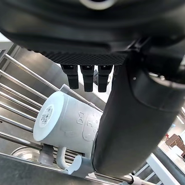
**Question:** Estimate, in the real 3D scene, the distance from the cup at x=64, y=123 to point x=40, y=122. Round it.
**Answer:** 4 centimetres

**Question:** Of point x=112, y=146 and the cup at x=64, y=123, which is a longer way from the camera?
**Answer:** The cup at x=64, y=123

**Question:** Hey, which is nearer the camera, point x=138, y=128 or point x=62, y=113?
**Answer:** Point x=138, y=128

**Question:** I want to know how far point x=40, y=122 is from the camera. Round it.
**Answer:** 16 centimetres

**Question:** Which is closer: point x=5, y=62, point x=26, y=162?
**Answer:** Point x=26, y=162

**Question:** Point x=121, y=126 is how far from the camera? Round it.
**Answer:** 6 centimetres

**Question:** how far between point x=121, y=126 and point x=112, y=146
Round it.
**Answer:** 2 centimetres

